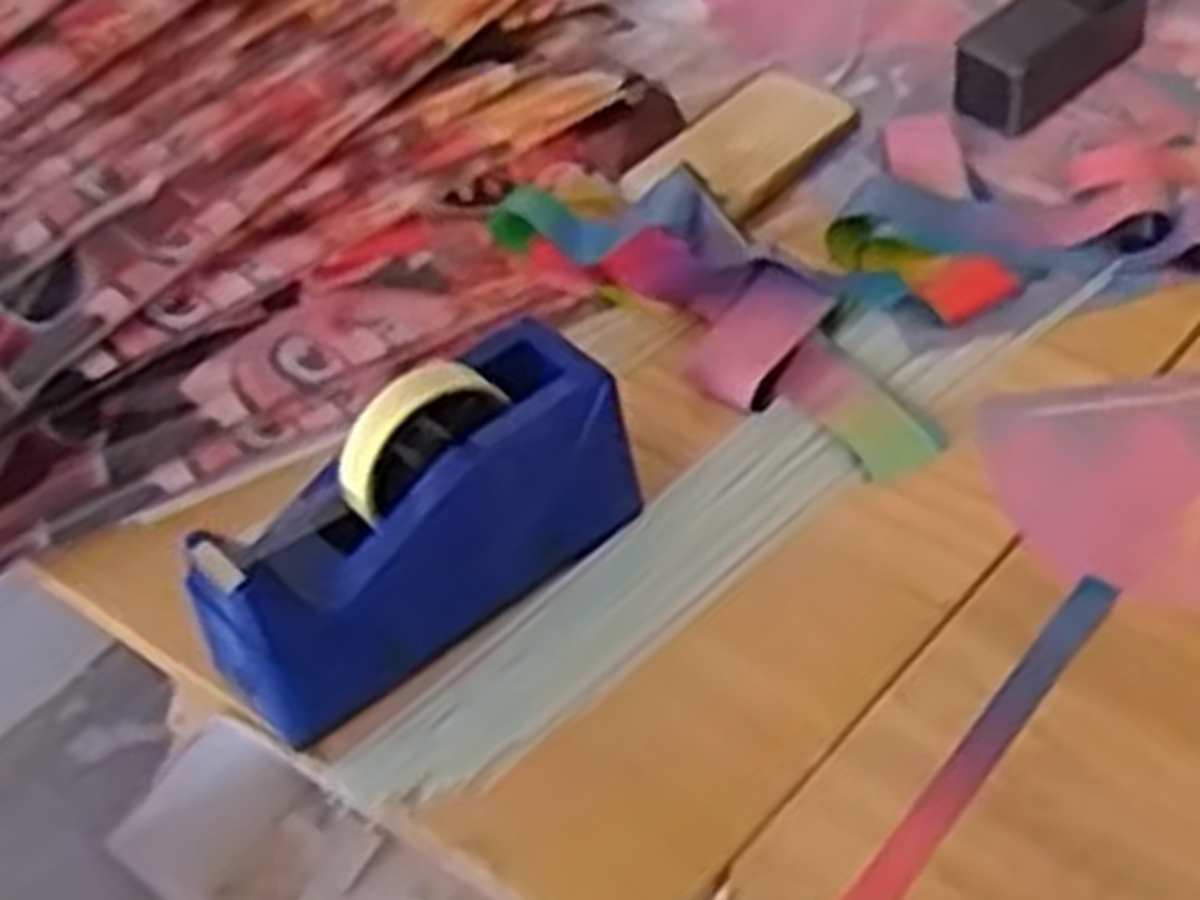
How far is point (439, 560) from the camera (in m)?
0.776
